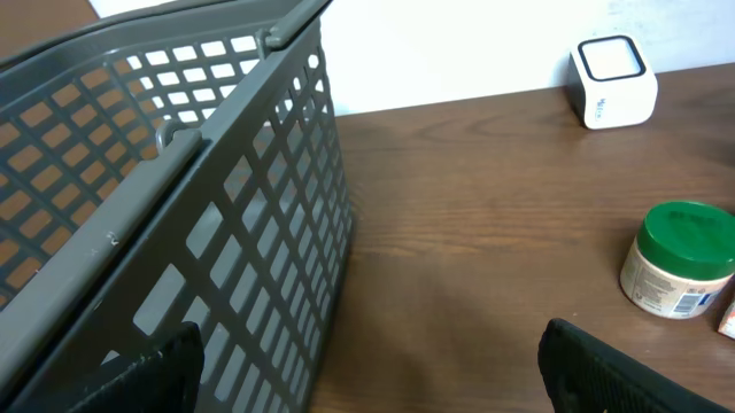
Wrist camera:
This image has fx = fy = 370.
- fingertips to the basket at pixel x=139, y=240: 73 mm.
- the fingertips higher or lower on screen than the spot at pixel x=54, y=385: Higher.
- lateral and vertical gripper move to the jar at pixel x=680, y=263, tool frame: 236 mm right, 90 mm down.
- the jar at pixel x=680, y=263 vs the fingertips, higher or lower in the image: Higher.
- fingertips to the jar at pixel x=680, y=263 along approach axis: 163 mm.
